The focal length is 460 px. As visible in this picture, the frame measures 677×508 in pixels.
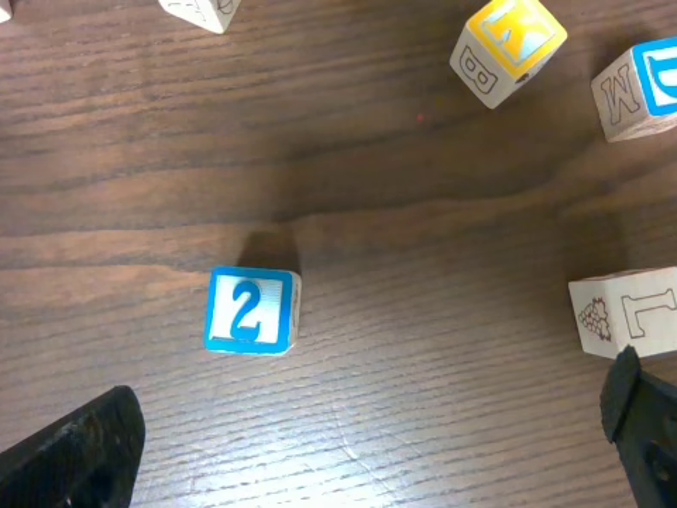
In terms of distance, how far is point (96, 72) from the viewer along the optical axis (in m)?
0.207

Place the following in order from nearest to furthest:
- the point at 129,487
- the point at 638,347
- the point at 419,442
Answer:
the point at 129,487, the point at 638,347, the point at 419,442

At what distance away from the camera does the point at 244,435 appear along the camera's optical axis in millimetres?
190

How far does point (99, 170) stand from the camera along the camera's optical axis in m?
0.202

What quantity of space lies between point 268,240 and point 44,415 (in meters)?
0.115

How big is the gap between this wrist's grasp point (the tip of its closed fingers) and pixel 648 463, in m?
0.054

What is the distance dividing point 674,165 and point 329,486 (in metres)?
0.208

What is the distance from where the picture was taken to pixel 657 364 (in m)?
0.190

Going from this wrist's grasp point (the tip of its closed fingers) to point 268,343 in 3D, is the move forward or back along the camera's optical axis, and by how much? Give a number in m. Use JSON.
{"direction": "forward", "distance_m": 0.068}

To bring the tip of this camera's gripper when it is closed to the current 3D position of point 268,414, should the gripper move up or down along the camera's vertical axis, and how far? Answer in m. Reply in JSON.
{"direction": "down", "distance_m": 0.032}

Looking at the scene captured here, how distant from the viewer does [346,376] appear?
0.192 metres

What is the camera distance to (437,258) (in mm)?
196

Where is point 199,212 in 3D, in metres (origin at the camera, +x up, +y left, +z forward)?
(0.018, 0.059, 0.200)

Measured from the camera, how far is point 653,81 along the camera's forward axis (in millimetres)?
172

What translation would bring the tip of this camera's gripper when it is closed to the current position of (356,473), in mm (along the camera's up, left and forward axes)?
(-56, -2, 93)

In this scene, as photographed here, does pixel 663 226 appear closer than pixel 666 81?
No

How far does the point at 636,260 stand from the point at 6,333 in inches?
10.68

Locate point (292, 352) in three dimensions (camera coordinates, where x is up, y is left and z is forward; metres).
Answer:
(-0.041, 0.019, 0.193)

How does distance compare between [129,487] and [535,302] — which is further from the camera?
[535,302]

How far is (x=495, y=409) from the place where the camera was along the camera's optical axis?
18.9 centimetres

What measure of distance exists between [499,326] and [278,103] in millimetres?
138

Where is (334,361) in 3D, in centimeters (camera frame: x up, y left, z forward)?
(-4.5, 0.1, 19.2)

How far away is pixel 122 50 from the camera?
208mm

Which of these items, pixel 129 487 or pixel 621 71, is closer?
pixel 129 487

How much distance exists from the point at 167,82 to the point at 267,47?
4.7 cm

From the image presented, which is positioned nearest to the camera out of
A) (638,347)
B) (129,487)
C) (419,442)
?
(129,487)

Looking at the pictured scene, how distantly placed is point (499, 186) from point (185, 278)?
0.466 ft
